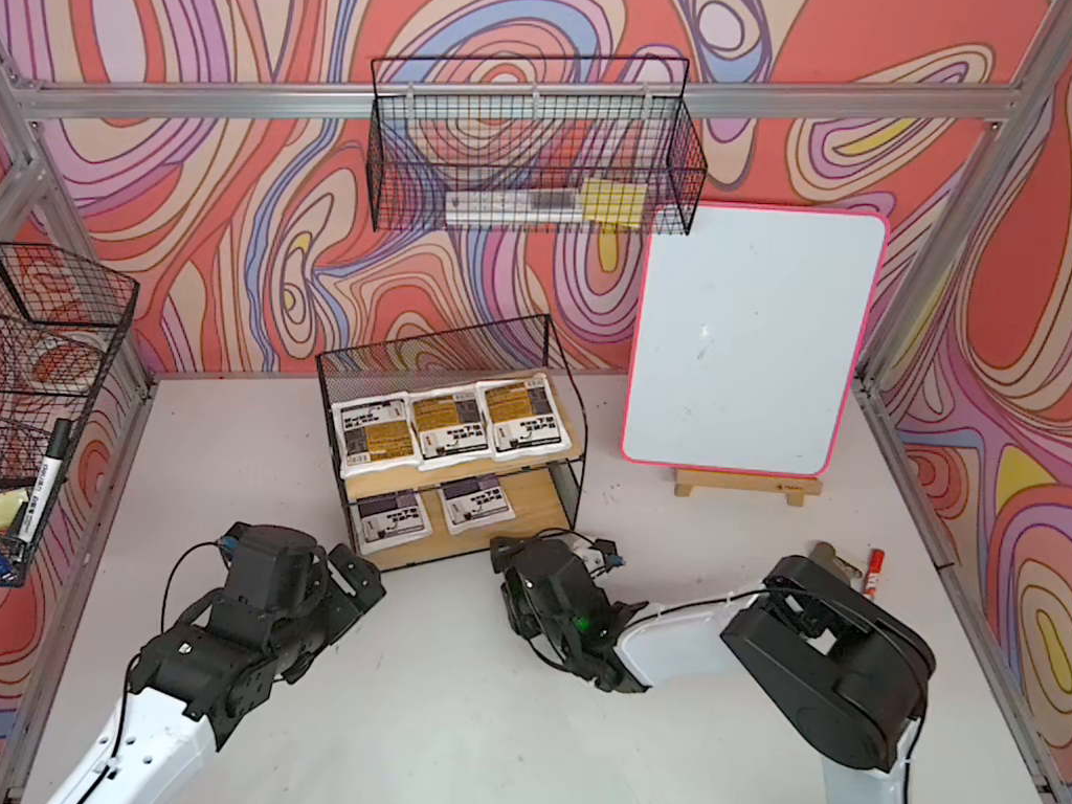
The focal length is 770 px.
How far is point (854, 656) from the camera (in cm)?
53.2
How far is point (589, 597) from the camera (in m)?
0.765
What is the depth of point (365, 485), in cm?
89.1
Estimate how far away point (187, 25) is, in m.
0.867
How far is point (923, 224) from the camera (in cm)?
107.2
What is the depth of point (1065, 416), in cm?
86.4
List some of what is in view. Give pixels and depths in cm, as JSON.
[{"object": "small wooden easel", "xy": [794, 488], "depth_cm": 103.0}, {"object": "clear tube in back basket", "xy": [477, 205], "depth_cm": 83.1}, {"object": "pink-framed whiteboard", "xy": [753, 324], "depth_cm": 95.4}]
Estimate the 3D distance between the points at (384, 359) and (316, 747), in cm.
61.3
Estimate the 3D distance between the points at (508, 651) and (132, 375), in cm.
75.2
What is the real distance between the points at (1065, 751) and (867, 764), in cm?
57.3
